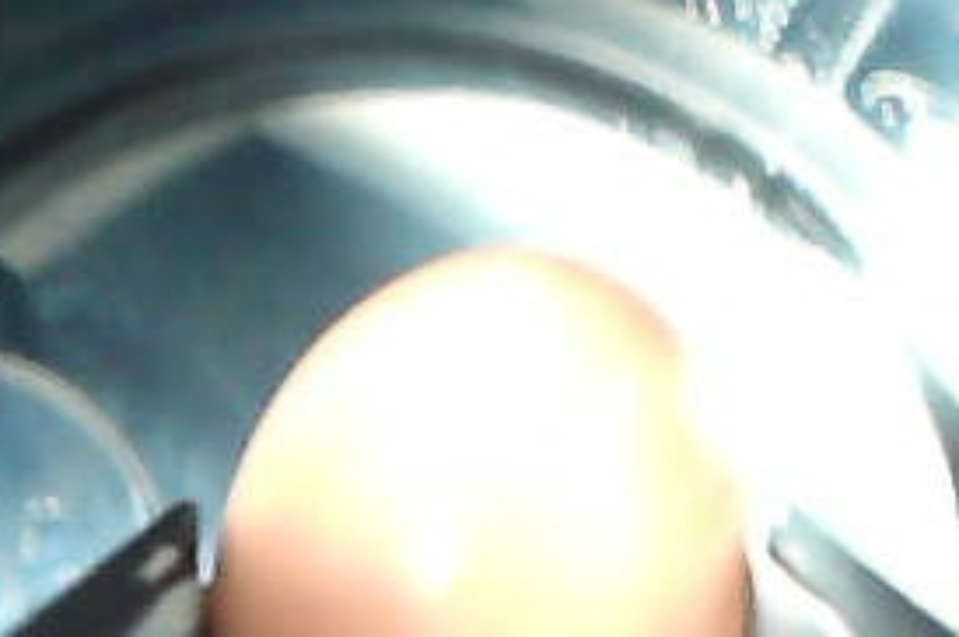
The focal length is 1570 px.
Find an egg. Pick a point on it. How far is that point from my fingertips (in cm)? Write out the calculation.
Where the fingertips would meet: at (477, 544), depth ≈ 13.4 cm
Egg: at (477, 593), depth ≈ 11.8 cm
Ahead = object depth − fingertip depth = 11.8 − 13.4 = -1.6 cm
Right of the fingertips ≈ 0.0 cm
Down from the fingertips ≈ 0.1 cm
Distance = √(ahead² + right² + down²) = √((-1.6)² + 0.0² + 0.1²) = 1.6 cm
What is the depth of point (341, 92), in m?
0.210
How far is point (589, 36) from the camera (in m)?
0.203
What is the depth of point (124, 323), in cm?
20.4
